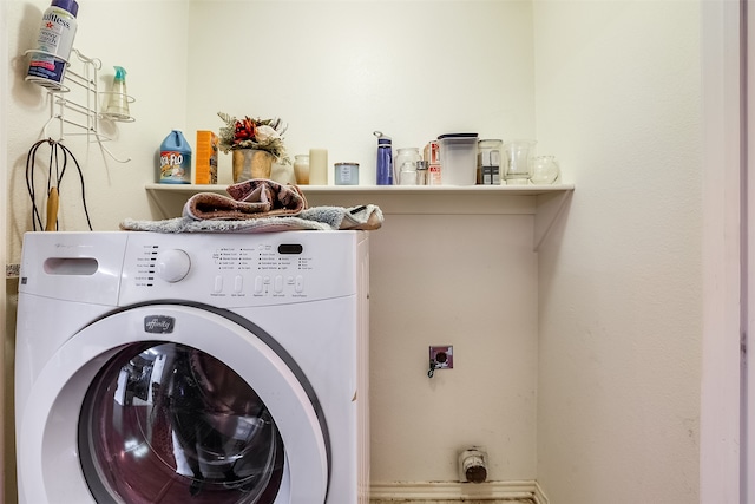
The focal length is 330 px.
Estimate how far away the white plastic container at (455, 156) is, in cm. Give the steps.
Endpoints: (458, 133), (458, 186)
True size ≈ 19.1 cm
Size in pixels = 186 - 133 = 53 px
Distance = focal length · true size / size in pixels = 330 · 19.1 / 53 = 118.9 cm
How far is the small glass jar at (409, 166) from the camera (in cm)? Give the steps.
Endpoints: (407, 147), (407, 185)
True size ≈ 14.6 cm
Size in pixels = 185 - 147 = 38 px
Distance = focal length · true size / size in pixels = 330 · 14.6 / 38 = 126.8 cm
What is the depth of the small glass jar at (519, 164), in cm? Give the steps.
Endpoints: (520, 140), (519, 184)
True size ≈ 16.5 cm
Size in pixels = √((520 - 519)² + (184 - 140)²) = 44 px
Distance = focal length · true size / size in pixels = 330 · 16.5 / 44 = 123.8 cm
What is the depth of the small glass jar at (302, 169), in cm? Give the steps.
Endpoints: (301, 154), (301, 185)
True size ≈ 12.1 cm
Size in pixels = 185 - 154 = 31 px
Distance = focal length · true size / size in pixels = 330 · 12.1 / 31 = 128.8 cm
